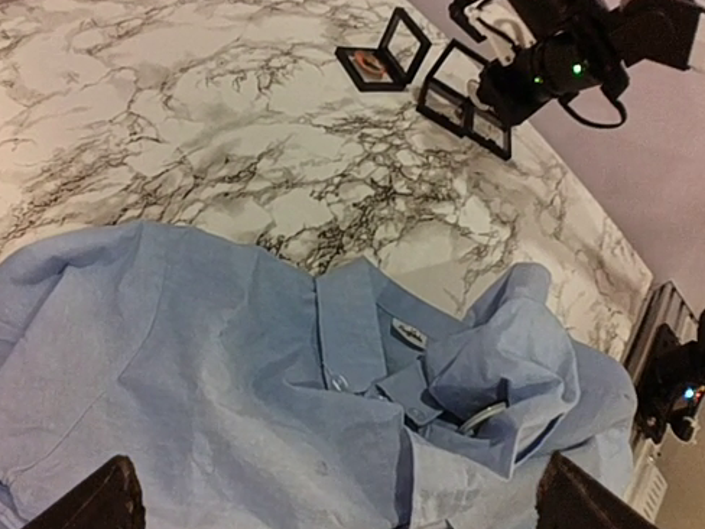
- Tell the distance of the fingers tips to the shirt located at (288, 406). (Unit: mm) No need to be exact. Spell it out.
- Two hundred seven millimetres
